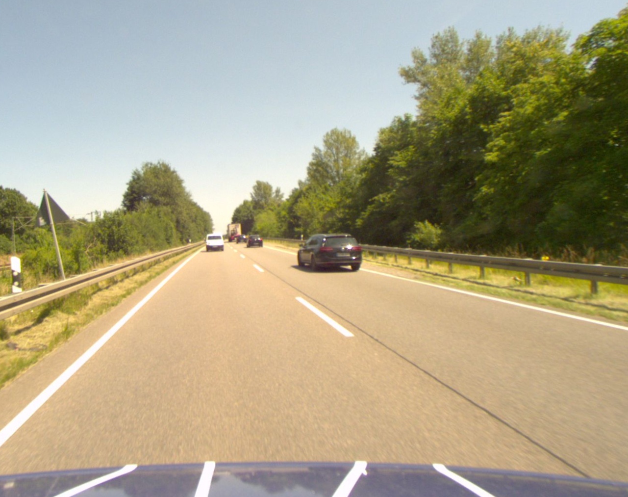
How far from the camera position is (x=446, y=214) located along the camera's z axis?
3103cm

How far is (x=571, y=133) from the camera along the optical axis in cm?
1946

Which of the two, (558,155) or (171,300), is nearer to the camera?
(171,300)

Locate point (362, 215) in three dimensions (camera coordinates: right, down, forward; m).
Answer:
(3.55, -2.85, 40.33)

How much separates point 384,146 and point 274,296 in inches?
1205

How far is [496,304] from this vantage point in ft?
35.2

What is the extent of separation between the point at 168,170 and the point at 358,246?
55124 millimetres

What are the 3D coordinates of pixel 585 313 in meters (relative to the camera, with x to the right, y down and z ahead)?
(4.53, 1.12, 9.22)

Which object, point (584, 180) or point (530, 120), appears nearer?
point (584, 180)

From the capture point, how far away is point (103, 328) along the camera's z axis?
765cm

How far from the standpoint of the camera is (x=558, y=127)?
20.1 m

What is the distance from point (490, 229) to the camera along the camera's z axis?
2361 centimetres

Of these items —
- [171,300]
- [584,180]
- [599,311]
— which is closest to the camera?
[599,311]

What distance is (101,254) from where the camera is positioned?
28.4 metres

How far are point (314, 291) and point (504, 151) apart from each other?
47.8ft

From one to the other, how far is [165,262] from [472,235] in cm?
1658

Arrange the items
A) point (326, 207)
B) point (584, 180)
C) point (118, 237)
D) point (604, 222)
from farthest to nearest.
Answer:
point (326, 207) → point (118, 237) → point (584, 180) → point (604, 222)

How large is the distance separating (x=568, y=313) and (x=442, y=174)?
24.9m

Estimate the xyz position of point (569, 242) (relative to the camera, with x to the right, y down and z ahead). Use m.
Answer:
(8.26, -0.23, 17.70)

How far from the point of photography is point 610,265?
17.3 meters

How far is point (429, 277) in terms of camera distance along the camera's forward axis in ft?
51.4

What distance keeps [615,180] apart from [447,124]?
13.0 meters

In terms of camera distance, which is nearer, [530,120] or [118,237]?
[530,120]
